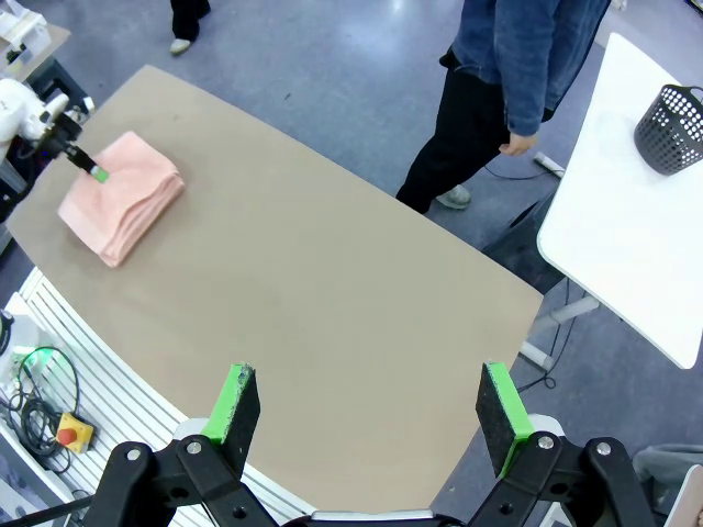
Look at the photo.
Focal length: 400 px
From the camera, how far is the point at (189, 55)? Reply in plain English.
It's roughly 2.07 m from the lens.
Which is at a greater distance from the camera, the point at (354, 483) or the point at (656, 48)? Reply in plain English.
The point at (656, 48) is farther.
What distance separates the point at (637, 392) from the camera? Reply in plain English.
The depth is 1.60 m.
Tell me the distance from the viewpoint to the point at (337, 231). Reply in plain English.
Around 0.80 m.
I'd like the distance from the camera to the point at (112, 36). Reply in plain English.
Roughly 2.14 m from the viewpoint.
What's the z-distance of the point at (650, 30) from the camera? Reply in plain English.
About 2.15 m.
